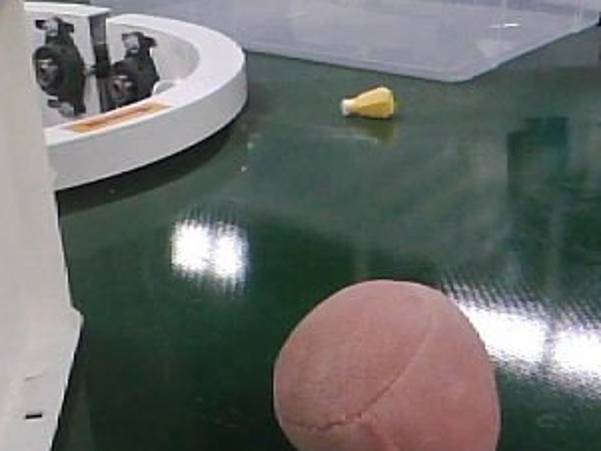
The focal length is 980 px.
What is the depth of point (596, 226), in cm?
59.2
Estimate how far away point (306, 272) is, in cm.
54.8
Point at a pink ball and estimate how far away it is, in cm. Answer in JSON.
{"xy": [386, 388], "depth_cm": 32.1}
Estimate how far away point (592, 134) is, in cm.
75.2
